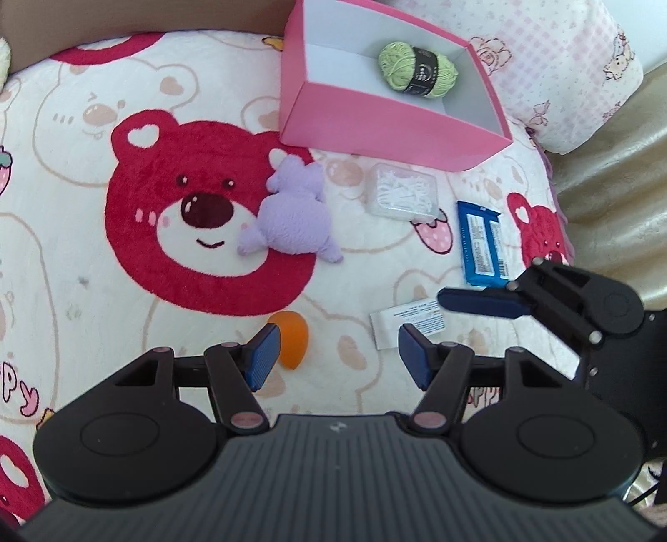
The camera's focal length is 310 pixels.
the purple plush @ (x=294, y=213) camera depth	11.3 in
the white packet @ (x=388, y=329) depth from viewpoint	12.2 in
depth to the spot at pixel (x=304, y=119)	11.5 in
distance camera to the pink box @ (x=375, y=125)	12.2 in
